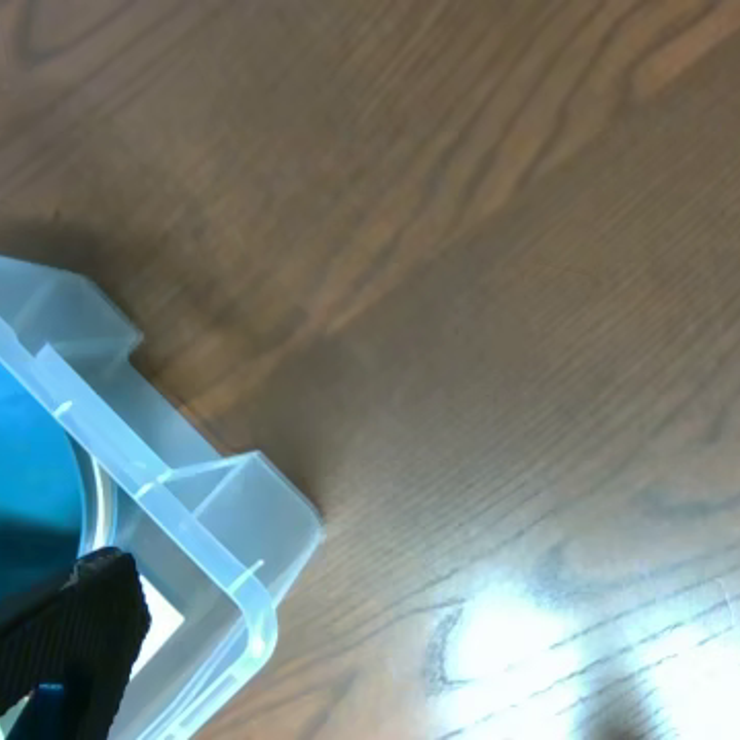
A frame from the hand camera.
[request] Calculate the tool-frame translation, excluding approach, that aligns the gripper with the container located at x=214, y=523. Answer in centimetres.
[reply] left by 11.5 centimetres and down by 12.9 centimetres
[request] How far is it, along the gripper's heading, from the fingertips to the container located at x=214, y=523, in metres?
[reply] 0.186 metres
